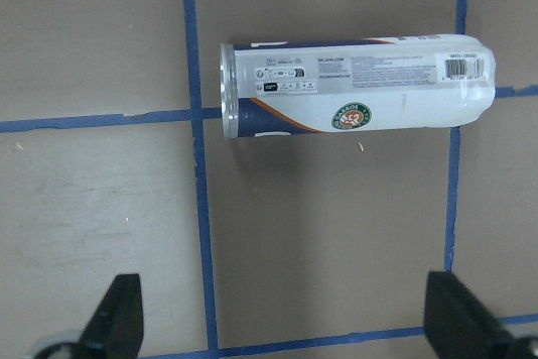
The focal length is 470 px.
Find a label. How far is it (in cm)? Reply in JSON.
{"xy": [362, 79], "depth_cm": 31.5}
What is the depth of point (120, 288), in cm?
13.1
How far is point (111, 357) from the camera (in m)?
0.108
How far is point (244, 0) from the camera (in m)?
0.345
